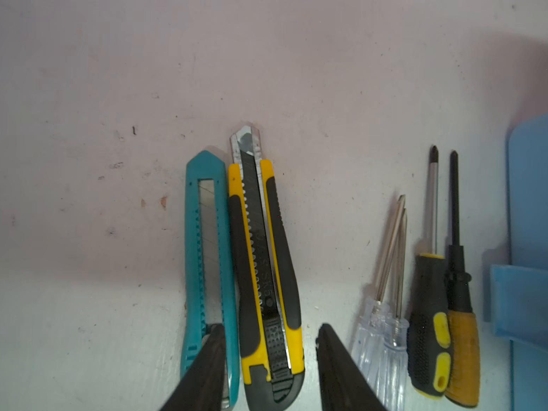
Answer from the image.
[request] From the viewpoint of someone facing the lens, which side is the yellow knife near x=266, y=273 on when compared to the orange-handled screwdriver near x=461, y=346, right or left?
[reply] right
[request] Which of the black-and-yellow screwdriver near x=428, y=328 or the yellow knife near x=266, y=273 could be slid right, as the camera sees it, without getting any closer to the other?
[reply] the black-and-yellow screwdriver
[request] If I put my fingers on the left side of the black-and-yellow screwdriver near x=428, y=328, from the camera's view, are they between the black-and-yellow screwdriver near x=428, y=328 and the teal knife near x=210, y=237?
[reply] yes
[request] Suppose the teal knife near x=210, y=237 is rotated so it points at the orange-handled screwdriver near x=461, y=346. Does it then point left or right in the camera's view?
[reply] right
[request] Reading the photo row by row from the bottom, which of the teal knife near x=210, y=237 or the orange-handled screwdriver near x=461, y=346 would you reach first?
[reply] the orange-handled screwdriver
